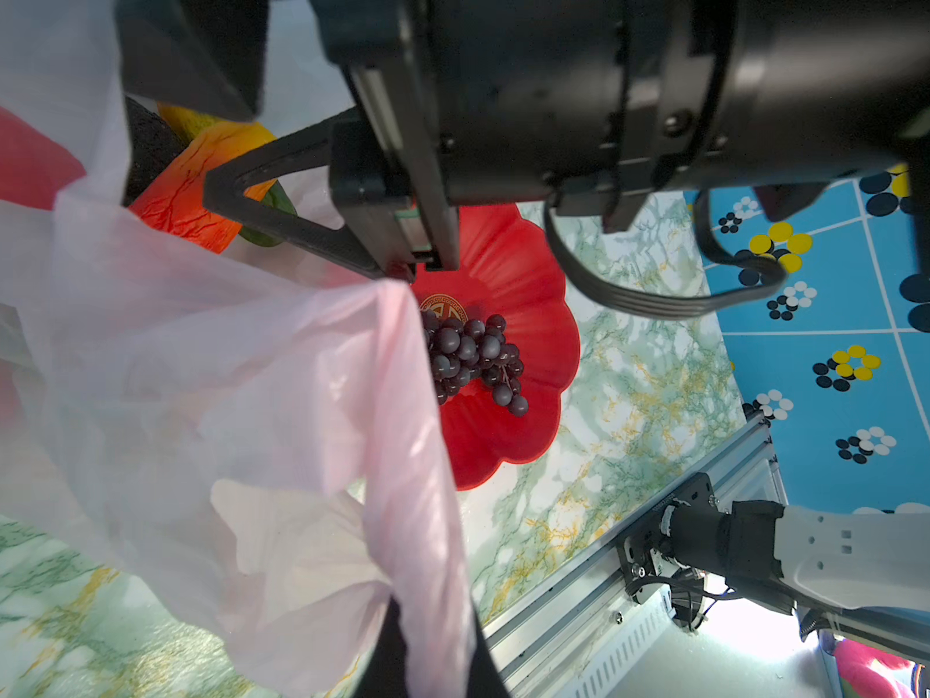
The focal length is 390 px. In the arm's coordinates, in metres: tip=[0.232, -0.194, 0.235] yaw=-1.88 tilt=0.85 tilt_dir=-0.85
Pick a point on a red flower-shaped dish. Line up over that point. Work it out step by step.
Red flower-shaped dish: at (510, 280)
Where the gripper would land: (264, 468)
Error right in the picture ~ 0.219 m
Error up in the picture ~ 0.165 m
Picture right, in the arm's axes = (cos(yaw), sin(yaw)) = (cos(-1.88), sin(-1.88)) = (-0.304, -0.953)
Picture up, in the arm's axes = (-sin(yaw), cos(yaw)) = (0.953, -0.304)
Move = error right * picture right + error up * picture up = 0.219 * (-0.304, -0.953) + 0.165 * (0.953, -0.304) = (0.091, -0.259) m
Goal = tip + move = (0.232, -0.194) + (0.091, -0.259) = (0.323, -0.453) m
Distance to move = sqrt(0.091**2 + (-0.259)**2) = 0.275 m
Already lined up (within 0.02 m)? 0.275 >= 0.02, so no
